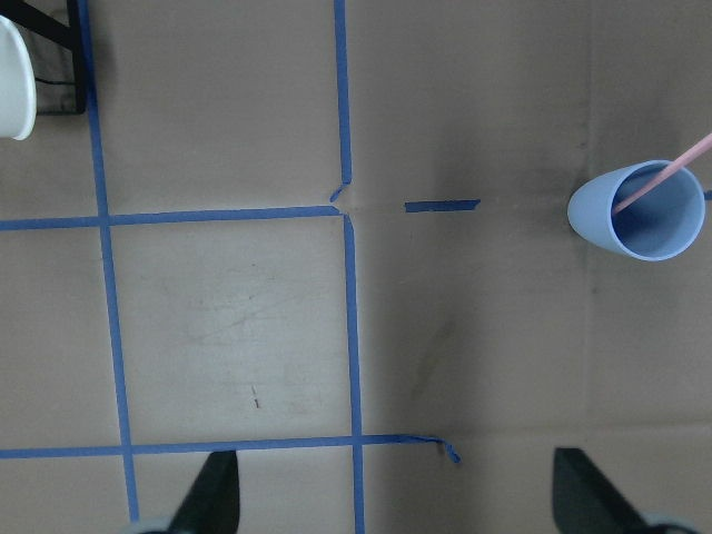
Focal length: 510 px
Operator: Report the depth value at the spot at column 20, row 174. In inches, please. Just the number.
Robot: 20
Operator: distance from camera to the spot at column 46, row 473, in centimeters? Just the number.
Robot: 54
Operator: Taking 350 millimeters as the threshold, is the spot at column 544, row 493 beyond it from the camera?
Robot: yes
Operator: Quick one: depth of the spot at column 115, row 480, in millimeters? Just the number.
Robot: 544
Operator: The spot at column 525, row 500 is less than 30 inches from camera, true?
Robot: yes
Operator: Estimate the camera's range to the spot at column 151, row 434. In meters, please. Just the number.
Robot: 0.54
